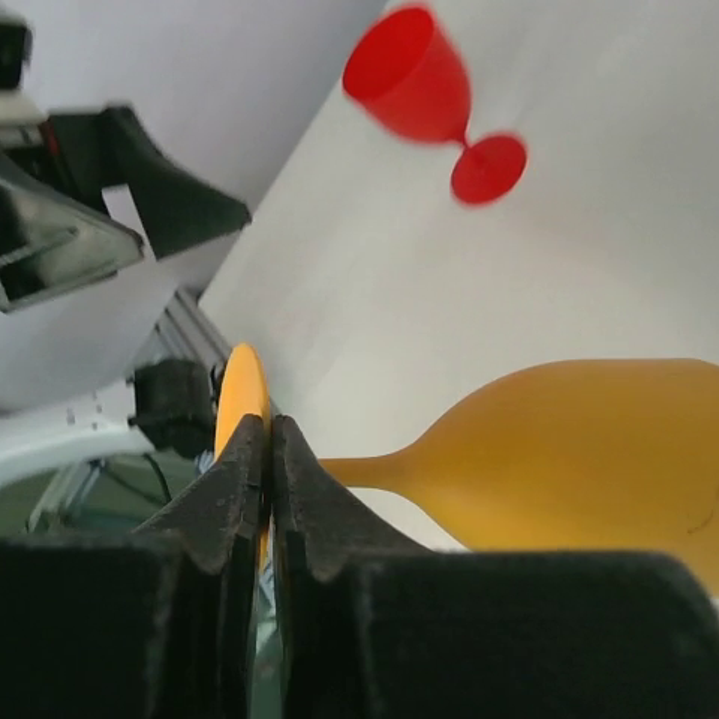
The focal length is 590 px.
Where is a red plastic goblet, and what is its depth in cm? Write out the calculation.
Position in the image: (381, 78)
Edge pixels: (367, 32), (516, 180)
Size in pixels = √((516 − 367)² + (180 − 32)²) = 210 px
Actual size ≈ 18.3 cm
Depth = focal length × actual size ÷ size in pixels = 590 × 18.3 ÷ 210 = 51.4 cm
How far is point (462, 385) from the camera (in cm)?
49.3
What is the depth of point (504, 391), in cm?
19.0
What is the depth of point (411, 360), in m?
0.539
